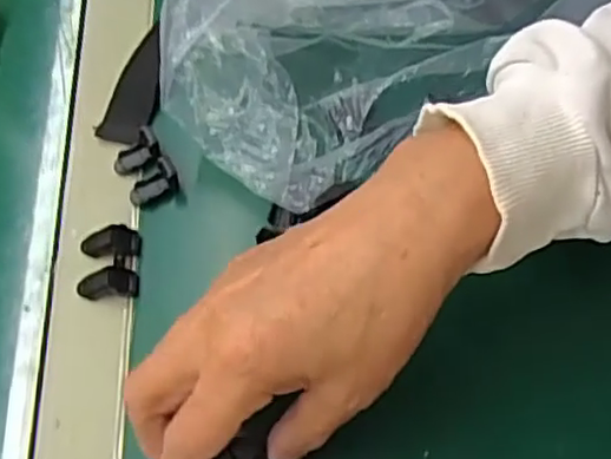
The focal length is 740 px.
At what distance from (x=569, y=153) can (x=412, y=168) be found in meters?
0.056

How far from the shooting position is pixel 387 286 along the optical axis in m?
0.255

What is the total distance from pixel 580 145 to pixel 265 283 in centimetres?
12.2

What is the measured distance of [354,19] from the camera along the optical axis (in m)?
0.400

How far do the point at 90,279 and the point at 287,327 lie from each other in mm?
158

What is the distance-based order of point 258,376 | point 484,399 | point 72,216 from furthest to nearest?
1. point 72,216
2. point 484,399
3. point 258,376

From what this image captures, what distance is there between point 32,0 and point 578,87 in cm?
38.1

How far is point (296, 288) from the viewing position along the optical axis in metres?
0.259

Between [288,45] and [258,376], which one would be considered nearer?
[258,376]

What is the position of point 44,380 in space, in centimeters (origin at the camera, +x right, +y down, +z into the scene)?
(-12.5, 7.3, 35.8)

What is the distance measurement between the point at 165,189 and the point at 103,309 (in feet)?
0.229

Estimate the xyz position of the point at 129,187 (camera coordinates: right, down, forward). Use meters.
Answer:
(-0.092, -0.021, 0.402)

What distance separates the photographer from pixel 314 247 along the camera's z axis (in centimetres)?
26.8

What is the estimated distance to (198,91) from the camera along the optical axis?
1.263 ft

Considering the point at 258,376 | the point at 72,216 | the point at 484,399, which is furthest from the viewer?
the point at 72,216

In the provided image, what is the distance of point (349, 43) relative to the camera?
41.0cm

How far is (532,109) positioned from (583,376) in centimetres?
16.0

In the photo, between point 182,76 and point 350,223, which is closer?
point 350,223

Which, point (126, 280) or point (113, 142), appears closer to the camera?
point (126, 280)

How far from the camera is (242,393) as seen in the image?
0.255 metres

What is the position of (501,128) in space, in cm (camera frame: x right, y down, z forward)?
(7.0, -3.6, 26.3)

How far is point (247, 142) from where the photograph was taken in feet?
1.250

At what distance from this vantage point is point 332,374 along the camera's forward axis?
0.261 metres
